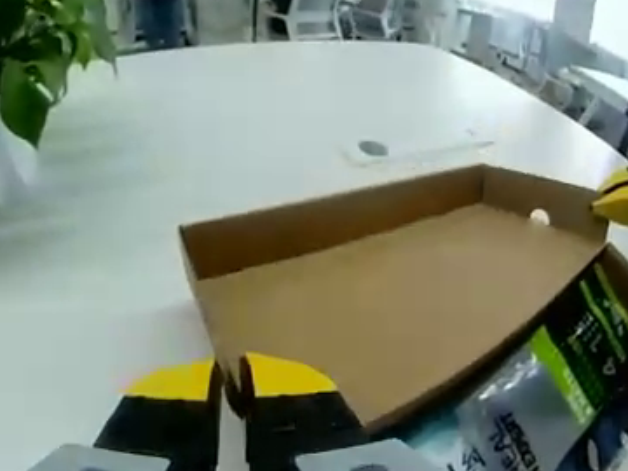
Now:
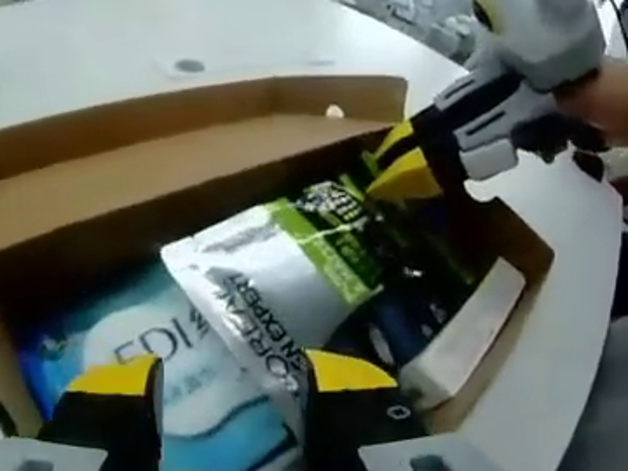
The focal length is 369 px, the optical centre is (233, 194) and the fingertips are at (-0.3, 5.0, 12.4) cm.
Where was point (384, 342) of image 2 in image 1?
[595, 453]
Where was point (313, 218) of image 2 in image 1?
[562, 346]
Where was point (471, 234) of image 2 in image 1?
out of view
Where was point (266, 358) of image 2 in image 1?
out of view
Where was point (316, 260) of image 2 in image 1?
[562, 389]
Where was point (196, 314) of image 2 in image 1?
[470, 457]
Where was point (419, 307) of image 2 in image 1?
[622, 417]
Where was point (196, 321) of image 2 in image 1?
[467, 463]
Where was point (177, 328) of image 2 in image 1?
[449, 469]
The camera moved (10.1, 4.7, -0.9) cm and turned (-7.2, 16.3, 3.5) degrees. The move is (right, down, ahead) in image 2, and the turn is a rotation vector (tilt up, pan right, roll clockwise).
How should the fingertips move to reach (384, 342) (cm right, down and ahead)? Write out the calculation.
Match in image 1: (595, 453)
Lens distortion: too large to triangulate
Estimated depth ≈ 16.4 cm
Right of the camera ≈ 7.6 cm
Down from the camera ≈ 7.5 cm
Offset = (right, down, depth) - fingertips = (7.6, 7.5, 16.4) - (-0.3, 5.0, 12.4) = (7.9, 2.5, 4.0) cm
Would closing now pinch that exact spot? no
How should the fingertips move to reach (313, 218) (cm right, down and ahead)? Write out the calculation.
Match in image 1: (562, 346)
Lens distortion: too large to triangulate
Estimated depth ≈ 20.1 cm
Right of the camera = (x - centre x) × depth / focal length = (313 - 233) × 20.1 / 369 = 4.4 cm
Down from the camera = (y - centre y) × depth / focal length = (218 - 194) × 20.1 / 369 = 1.3 cm
Offset = (right, down, depth) - fingertips = (4.4, 1.3, 20.1) - (-0.3, 5.0, 12.4) = (4.7, -3.7, 7.7) cm
Would closing now pinch that exact spot? no
